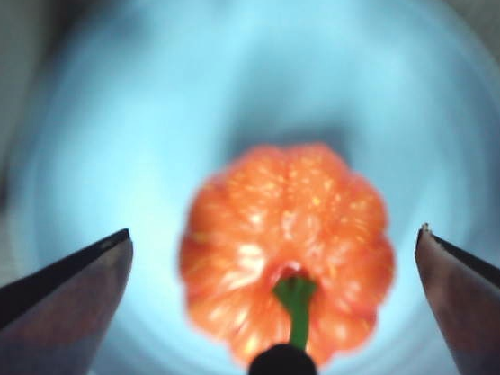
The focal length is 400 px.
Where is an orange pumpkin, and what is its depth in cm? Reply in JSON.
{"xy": [286, 248], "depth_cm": 12.9}
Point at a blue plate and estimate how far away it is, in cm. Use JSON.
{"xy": [117, 109], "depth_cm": 17.9}
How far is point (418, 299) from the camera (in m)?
0.184
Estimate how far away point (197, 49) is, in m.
0.178
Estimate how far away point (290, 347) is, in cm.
7.9
